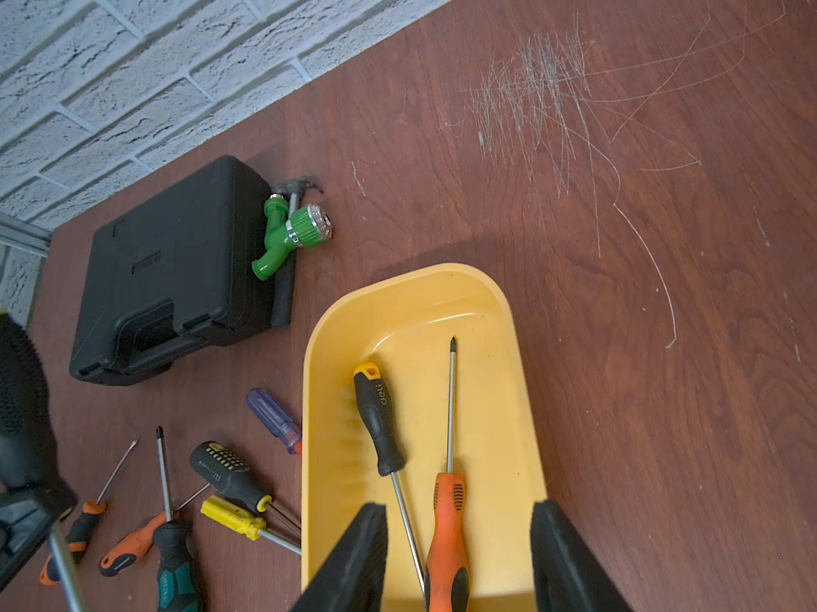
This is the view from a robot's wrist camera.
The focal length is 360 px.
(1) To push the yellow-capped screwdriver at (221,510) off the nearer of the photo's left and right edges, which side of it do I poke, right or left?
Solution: right
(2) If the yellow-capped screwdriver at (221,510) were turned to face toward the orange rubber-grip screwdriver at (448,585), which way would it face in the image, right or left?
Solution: right
